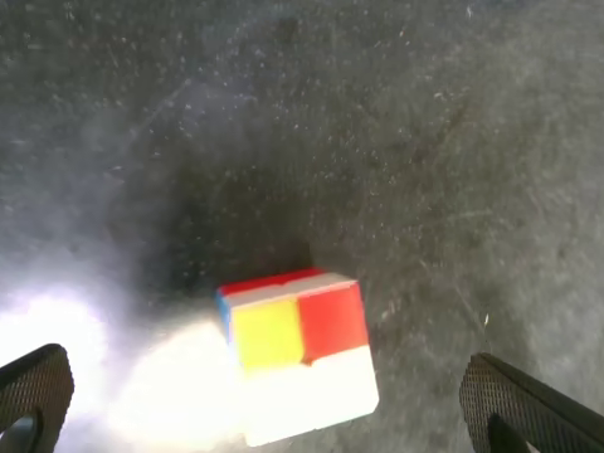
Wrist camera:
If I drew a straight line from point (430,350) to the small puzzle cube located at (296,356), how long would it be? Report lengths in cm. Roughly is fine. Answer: It's about 10 cm.
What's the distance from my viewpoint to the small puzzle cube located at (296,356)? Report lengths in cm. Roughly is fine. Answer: Estimated at 15 cm.
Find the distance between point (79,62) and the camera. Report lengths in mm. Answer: The camera is 178 mm from point (79,62).
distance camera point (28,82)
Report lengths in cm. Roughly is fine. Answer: About 17 cm.
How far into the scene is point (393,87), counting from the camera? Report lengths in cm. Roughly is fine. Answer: The depth is 22 cm.
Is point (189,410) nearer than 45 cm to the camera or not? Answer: Yes.
